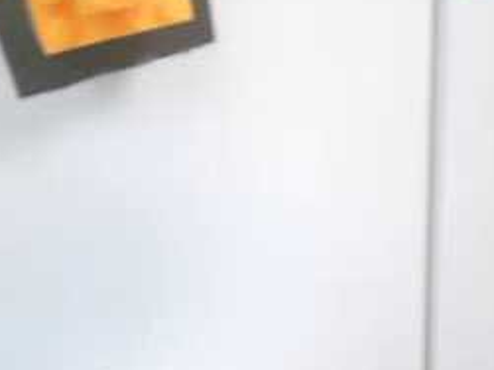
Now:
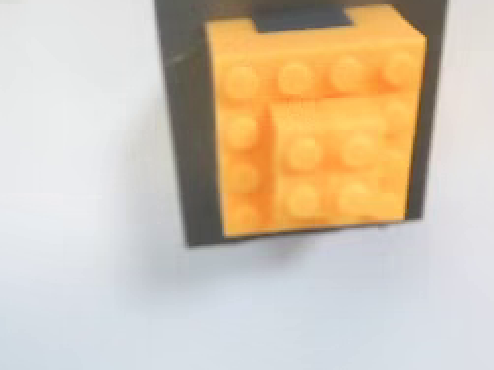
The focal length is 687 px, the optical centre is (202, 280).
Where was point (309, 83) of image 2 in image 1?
out of view
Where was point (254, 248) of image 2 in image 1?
[80, 91]
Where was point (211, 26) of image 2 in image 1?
out of view
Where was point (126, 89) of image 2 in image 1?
out of view
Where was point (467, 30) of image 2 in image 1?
out of view
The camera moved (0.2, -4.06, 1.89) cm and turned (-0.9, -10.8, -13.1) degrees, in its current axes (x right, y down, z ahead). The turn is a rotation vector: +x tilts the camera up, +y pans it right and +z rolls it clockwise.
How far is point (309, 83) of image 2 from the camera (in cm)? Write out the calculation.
In image 1: out of view, so can't triangulate
Estimated depth ≈ 9.8 cm
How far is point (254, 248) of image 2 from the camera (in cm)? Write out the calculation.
In image 1: (80, 91)
Lens distortion: small
Corrected for the turn = (80, 91) rotated by (0.9, 10.8, 13.1) degrees = (256, 73)
Disparity in y = 73 - 248 = -175 px
Pixels from centre = 73 - 280 = -207 px
Depth = (focal length × move down - pixels from centre × move ahead) / disparity = (687 × (-4.06) - (-207) × 1.89) / (-175) = (-2789.22 - (-391.23)) / (-175) = -2397.99 / (-175) = 13.7 cm
